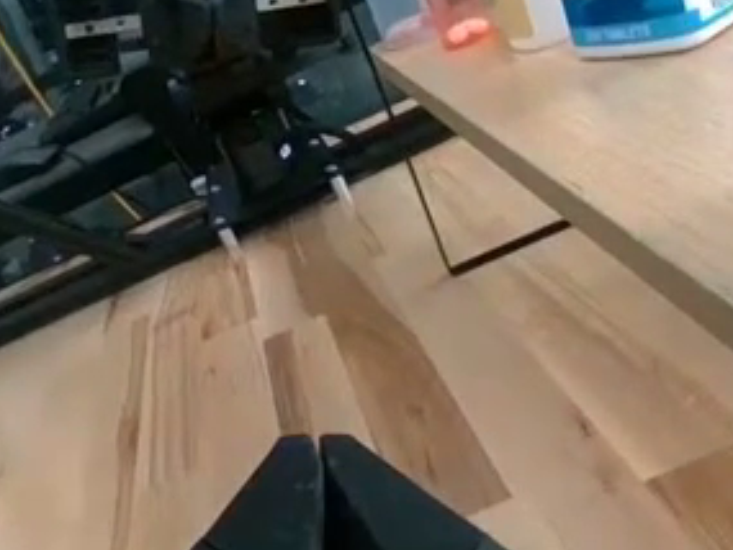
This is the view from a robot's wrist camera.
The distance from the camera to pixel column 232, row 417 is 47.8 centimeters.
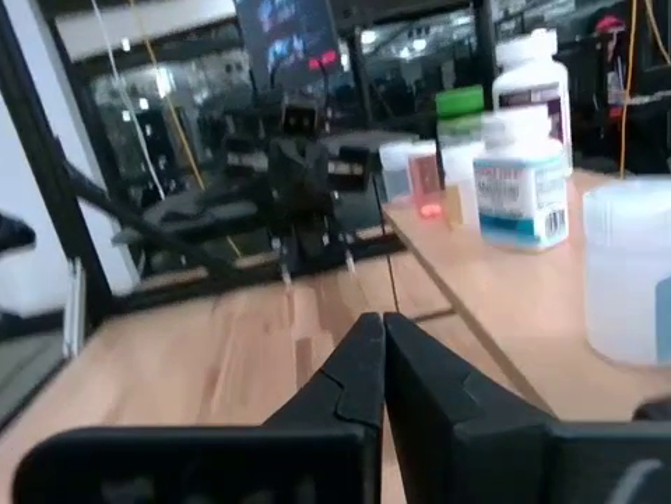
The distance from the camera to pixel column 169, row 41 is 367.7 centimeters.
